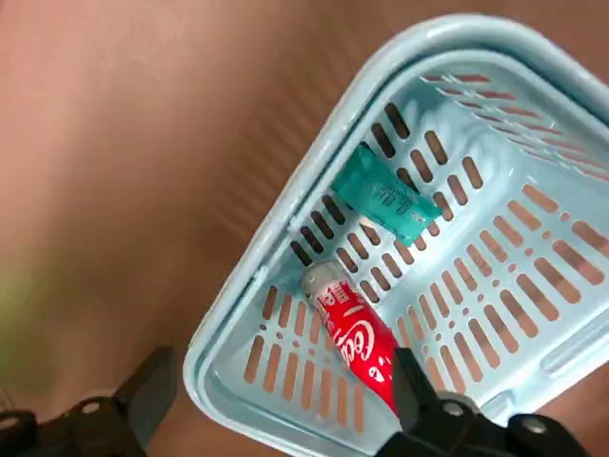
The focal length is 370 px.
| end effector approach offset of the teal chip bag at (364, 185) | 214 mm |
| TCP lateral offset to the teal chip bag | right: 62 mm |
| wrist-cam vertical offset from the gripper axis to the teal chip bag | up: 71 mm |
